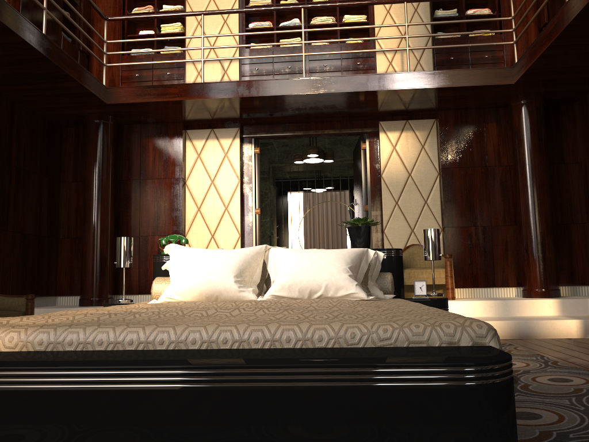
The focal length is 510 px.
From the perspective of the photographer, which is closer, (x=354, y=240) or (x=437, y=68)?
(x=354, y=240)

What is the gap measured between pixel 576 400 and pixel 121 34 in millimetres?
5684

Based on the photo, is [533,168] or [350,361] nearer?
[350,361]

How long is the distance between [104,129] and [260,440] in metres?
4.85

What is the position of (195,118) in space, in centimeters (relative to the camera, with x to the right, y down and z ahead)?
(-104, -108, 537)

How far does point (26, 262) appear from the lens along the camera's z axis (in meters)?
4.86

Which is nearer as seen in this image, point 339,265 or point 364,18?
point 339,265

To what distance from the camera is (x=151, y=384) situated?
0.93 metres

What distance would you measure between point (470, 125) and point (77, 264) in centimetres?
436

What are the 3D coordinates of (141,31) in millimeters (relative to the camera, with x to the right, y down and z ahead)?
(-1770, -2190, 5911)

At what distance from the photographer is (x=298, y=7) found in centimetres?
488

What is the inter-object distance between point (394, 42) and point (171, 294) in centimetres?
420

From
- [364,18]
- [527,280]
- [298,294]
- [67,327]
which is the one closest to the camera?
[67,327]

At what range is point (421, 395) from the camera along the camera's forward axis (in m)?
0.89

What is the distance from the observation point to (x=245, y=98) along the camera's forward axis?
15.8ft

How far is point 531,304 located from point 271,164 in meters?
3.99

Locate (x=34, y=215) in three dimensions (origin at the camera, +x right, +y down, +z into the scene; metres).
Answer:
(-2.56, -0.05, 5.02)

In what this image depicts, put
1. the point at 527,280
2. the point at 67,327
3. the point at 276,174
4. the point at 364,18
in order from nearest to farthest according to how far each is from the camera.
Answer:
the point at 67,327 < the point at 527,280 < the point at 364,18 < the point at 276,174

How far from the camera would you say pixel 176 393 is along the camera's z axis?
0.93 m

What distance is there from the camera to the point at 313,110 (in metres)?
5.21

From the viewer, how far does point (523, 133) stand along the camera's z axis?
4841 millimetres

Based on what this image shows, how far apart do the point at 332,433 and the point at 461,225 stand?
14.9ft

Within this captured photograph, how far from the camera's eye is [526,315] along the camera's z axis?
4.36 m
